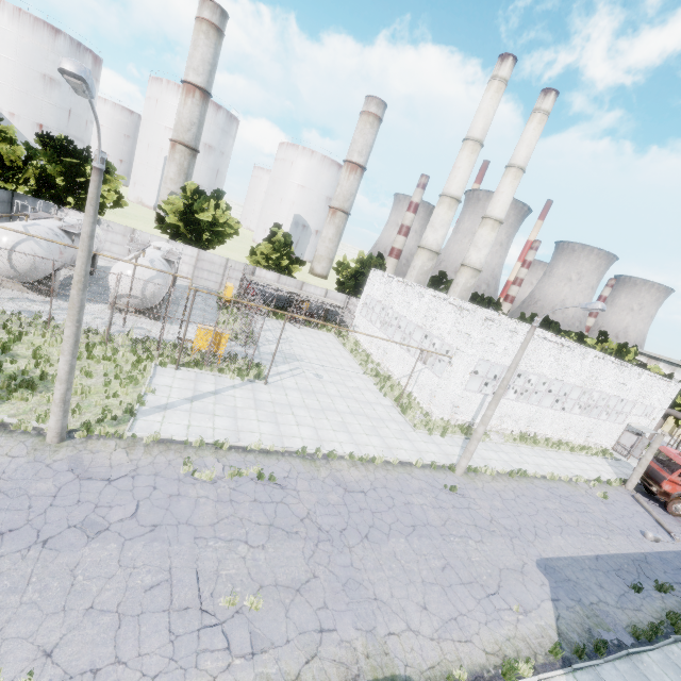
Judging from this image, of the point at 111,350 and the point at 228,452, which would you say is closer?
the point at 228,452

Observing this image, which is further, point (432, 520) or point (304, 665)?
point (432, 520)

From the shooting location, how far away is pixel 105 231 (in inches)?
1272

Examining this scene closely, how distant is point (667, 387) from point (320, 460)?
1406 inches

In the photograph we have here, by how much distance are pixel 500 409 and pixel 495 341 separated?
235 inches

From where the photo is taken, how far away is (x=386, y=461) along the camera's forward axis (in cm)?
1684

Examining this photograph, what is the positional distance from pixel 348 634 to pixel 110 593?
5744 mm

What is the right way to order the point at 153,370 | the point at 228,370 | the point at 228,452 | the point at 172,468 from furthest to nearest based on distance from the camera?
the point at 228,370 → the point at 153,370 → the point at 228,452 → the point at 172,468

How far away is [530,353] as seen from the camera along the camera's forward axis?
2445cm

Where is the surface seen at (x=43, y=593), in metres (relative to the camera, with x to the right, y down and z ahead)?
(-6.33, 5.38, 7.25)

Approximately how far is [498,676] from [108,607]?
9.82 metres

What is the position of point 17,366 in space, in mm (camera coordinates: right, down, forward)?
(-12848, 1037, 13547)

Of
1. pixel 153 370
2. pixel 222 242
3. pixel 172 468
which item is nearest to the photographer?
pixel 172 468

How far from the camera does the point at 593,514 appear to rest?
62.8ft

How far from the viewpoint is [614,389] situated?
96.1 feet

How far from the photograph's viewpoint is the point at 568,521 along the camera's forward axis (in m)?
17.5

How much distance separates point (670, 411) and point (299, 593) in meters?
41.4

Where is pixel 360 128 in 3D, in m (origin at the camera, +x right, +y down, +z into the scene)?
(4.51, -48.63, 78.00)

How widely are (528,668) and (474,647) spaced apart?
1407mm

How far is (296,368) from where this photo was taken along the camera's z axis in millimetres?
24047

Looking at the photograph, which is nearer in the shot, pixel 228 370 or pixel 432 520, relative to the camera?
pixel 432 520

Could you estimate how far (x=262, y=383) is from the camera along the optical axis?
2000 centimetres

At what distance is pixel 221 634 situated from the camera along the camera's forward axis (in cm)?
764
